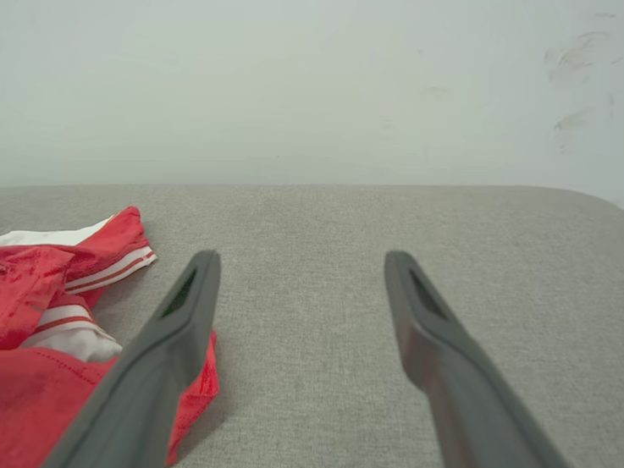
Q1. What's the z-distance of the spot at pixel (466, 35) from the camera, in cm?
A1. Approx. 56.8 centimeters.

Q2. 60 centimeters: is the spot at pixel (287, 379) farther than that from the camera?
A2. Nope.

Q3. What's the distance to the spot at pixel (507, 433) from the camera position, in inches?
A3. Approx. 2.5 inches.

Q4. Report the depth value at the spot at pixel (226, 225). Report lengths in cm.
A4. Approx. 40.7 centimeters.

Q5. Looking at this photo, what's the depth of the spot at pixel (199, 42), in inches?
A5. Approx. 23.0 inches.

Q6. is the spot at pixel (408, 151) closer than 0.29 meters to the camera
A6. Nope.

